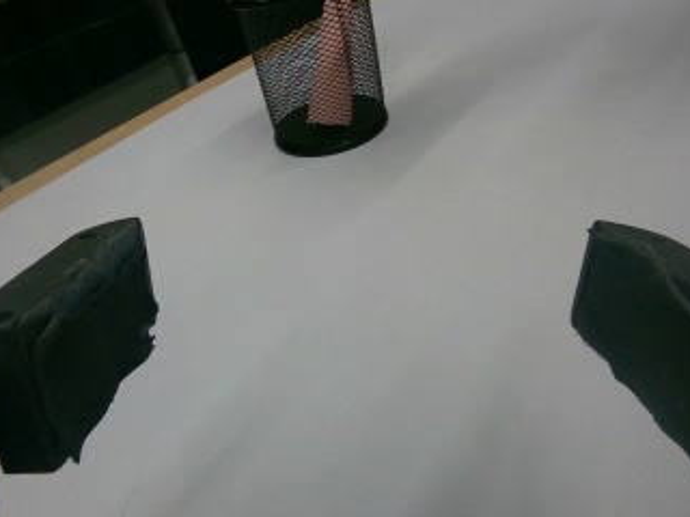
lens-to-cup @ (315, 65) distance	10.9 inches.
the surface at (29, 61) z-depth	57.3 inches.
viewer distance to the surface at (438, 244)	8.9 inches.
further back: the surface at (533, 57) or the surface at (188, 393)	The surface at (533, 57).
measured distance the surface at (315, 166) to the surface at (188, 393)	6.7 inches.
